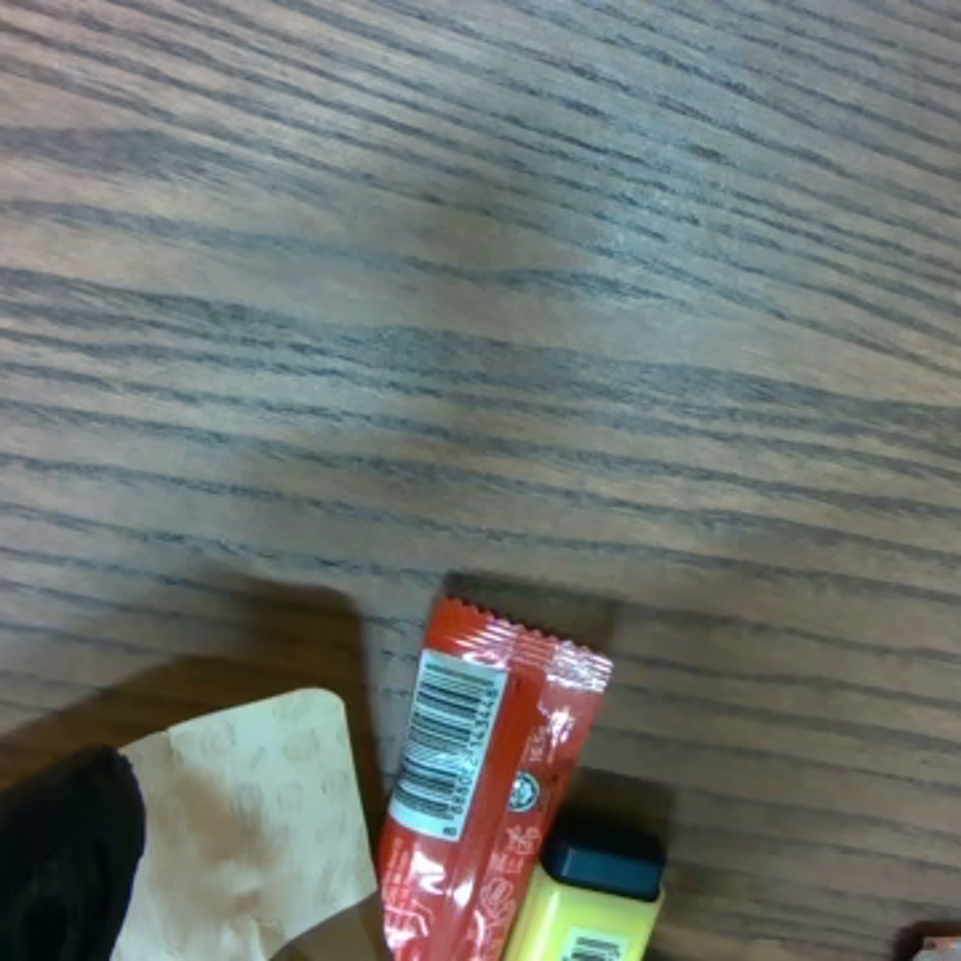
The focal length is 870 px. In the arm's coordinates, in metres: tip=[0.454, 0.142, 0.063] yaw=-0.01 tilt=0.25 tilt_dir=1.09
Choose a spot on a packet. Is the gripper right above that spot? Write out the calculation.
Packet: at (508, 682)
Going straight down, the gripper lands at: (522, 594)
Offset right in the picture ≈ -0.003 m
Offset up in the picture ≈ -0.013 m
Picture right, in the arm's axes = (cos(yaw), sin(yaw)) = (cos(-0.01), sin(-0.01)) = (1.000, -0.010)
Picture up, in the arm's axes = (-sin(yaw), cos(yaw)) = (0.010, 1.000)
Move = offset right × picture right + offset up × picture up = -0.003 × (1.000, -0.010) + (-0.013) × (0.010, 1.000) = (-0.003, -0.013) m
New position = tip + move = (0.454, 0.142) + (-0.003, -0.013) = (0.451, 0.129) m
Length of the move = √((-0.003)² + (-0.013)²) = 0.013 m
Lined up (within 0.02 m)? 0.013 < 0.02, so yes
